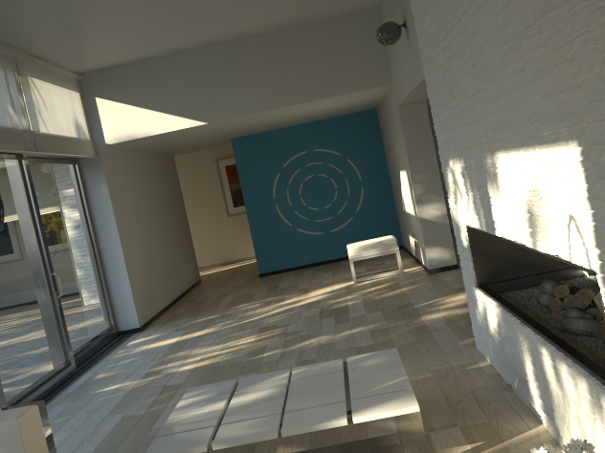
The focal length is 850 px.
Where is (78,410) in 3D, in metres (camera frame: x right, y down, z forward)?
(-1.67, 1.38, 6.29)

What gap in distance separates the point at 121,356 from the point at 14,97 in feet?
8.82

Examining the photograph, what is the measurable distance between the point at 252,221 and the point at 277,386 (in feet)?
28.9

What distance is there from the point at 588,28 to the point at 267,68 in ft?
24.8

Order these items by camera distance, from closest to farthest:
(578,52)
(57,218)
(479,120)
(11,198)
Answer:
1. (578,52)
2. (479,120)
3. (11,198)
4. (57,218)

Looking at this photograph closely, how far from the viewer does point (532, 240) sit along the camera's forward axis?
3.43 metres

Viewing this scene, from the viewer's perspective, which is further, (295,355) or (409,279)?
(409,279)

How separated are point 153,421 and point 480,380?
6.95 ft

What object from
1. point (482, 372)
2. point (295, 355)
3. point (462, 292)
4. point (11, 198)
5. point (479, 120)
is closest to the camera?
point (479, 120)

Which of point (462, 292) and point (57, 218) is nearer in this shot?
point (462, 292)

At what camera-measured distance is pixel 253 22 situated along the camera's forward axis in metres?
8.88

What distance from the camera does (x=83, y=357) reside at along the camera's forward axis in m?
8.48

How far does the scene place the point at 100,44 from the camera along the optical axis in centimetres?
836

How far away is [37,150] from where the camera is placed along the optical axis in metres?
7.81

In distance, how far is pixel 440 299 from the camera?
790 cm

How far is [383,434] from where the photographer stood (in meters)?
3.60

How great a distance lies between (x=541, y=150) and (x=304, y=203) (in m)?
10.2

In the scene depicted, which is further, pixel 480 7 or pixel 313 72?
pixel 313 72

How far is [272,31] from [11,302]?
4408 millimetres

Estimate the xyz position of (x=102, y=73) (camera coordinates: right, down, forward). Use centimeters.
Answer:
(-227, -175, 969)

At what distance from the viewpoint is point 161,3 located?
723cm

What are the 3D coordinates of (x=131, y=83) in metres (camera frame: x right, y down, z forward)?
(-1.94, -1.62, 9.69)

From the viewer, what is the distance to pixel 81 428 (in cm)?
570
